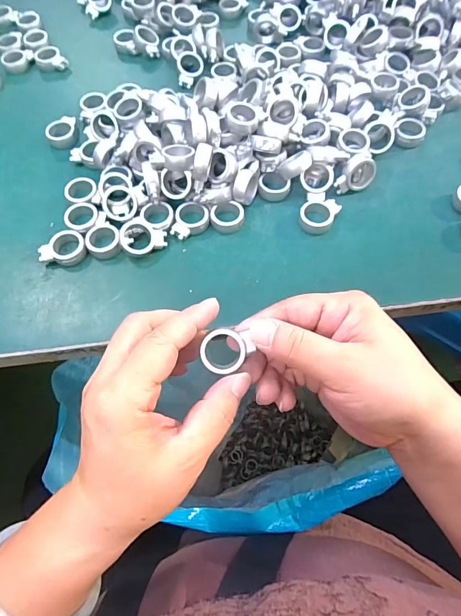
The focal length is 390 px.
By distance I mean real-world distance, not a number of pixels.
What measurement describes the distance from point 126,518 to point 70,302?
0.15m

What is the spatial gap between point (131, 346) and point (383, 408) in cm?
13.0

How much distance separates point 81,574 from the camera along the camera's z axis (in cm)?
19.1

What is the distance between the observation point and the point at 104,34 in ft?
1.39

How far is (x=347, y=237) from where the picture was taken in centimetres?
29.4

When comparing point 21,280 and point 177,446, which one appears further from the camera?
point 21,280

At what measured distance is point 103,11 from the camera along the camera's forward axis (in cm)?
43.0

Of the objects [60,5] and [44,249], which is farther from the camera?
[60,5]

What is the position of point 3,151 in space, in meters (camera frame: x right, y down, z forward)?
(-0.203, -0.140, 0.344)

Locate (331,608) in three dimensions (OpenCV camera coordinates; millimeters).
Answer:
(49, 144, 186)

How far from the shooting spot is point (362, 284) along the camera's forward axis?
27.6 centimetres

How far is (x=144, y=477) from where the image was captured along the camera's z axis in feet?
0.60

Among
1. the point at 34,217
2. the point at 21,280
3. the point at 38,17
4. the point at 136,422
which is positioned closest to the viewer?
the point at 136,422

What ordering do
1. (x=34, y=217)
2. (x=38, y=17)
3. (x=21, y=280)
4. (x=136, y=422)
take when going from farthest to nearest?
1. (x=38, y=17)
2. (x=34, y=217)
3. (x=21, y=280)
4. (x=136, y=422)

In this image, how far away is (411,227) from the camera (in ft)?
0.97

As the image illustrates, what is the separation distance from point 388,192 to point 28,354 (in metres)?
0.30

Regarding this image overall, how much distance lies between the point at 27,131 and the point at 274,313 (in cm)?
30.3

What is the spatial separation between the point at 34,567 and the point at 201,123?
29.5 cm

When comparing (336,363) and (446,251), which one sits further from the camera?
(446,251)

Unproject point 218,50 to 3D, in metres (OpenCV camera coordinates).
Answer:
(-0.012, -0.255, 0.383)

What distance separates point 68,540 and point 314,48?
0.45m

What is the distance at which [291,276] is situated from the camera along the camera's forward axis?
0.28m

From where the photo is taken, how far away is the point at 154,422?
0.626 ft
